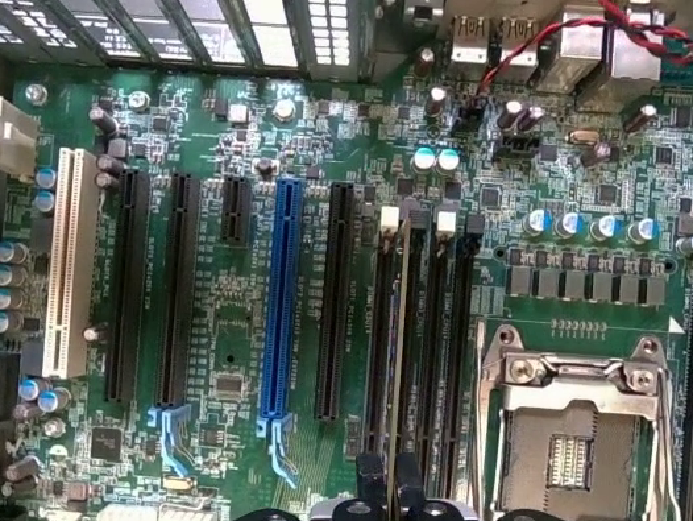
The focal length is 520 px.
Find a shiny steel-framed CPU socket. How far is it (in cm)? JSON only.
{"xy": [572, 455], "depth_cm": 19.9}
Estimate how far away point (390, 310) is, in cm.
20.0
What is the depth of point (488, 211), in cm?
20.2
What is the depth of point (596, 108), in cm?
19.9
